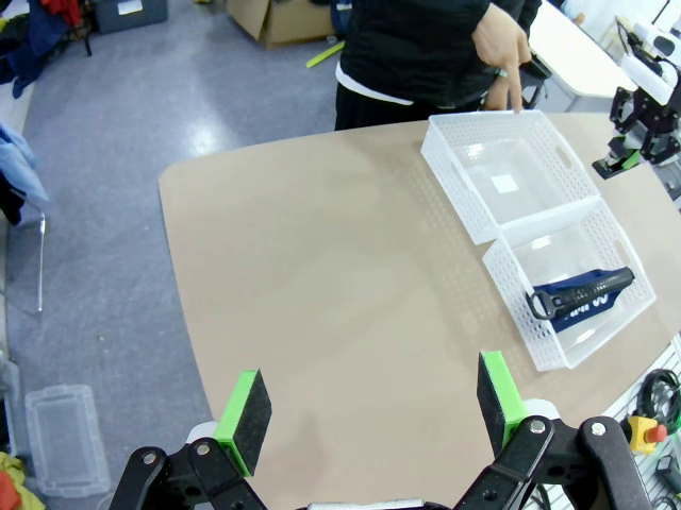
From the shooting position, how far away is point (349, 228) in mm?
539

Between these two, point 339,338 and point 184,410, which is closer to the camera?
point 339,338

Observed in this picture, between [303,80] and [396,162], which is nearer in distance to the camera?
[396,162]

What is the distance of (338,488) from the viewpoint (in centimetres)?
38.7

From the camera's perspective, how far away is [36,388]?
3.457 feet

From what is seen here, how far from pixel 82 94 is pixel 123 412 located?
1.750 meters

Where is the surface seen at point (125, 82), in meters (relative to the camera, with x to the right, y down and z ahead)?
(-1.237, -1.018, 1.779)

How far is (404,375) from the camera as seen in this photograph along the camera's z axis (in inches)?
18.20

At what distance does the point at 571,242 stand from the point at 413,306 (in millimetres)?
356

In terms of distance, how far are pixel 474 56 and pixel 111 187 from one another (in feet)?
5.061

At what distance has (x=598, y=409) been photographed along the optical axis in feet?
1.602

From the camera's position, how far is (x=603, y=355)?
1.750 ft

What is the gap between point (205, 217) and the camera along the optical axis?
0.504 meters

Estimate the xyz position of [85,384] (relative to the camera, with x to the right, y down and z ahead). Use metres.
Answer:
(-0.921, 0.439, 1.117)

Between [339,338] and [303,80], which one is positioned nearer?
[339,338]

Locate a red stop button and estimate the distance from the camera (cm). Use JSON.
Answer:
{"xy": [642, 432], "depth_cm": 56.3}

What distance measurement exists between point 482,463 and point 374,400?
17.1 cm

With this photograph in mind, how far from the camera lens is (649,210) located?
743mm
